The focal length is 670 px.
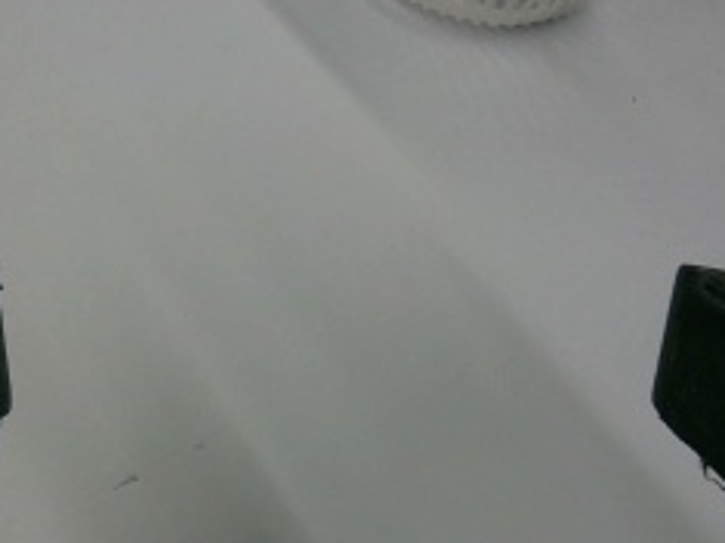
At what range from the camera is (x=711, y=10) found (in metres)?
0.289

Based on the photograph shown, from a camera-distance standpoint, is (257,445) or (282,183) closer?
(257,445)

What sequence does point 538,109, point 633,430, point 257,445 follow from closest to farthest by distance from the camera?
point 257,445 < point 633,430 < point 538,109

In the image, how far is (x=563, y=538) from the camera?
0.175 m

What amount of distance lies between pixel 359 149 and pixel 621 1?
0.141 m

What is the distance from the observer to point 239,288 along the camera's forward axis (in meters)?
0.189

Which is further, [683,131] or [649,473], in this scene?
[683,131]

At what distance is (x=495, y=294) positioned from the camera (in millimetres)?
204

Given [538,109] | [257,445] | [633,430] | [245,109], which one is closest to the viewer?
[257,445]

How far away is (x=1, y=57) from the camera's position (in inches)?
8.30

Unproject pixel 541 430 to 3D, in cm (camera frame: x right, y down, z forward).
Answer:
(4.6, 4.2, 18.7)

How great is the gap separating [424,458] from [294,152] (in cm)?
10.1

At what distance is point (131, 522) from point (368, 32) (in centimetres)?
18.4

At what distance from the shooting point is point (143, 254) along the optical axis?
7.37 inches

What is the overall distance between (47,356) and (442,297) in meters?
0.111

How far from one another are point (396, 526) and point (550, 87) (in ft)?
0.540

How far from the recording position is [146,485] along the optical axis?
159mm

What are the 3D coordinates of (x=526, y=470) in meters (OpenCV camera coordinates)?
(0.041, 0.051, 0.181)

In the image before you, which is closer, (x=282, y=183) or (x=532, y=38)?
(x=282, y=183)

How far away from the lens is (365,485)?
17.1cm

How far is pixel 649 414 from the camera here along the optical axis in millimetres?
196

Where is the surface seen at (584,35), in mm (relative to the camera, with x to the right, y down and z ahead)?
(85, -92, 268)

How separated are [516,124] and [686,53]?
86 millimetres
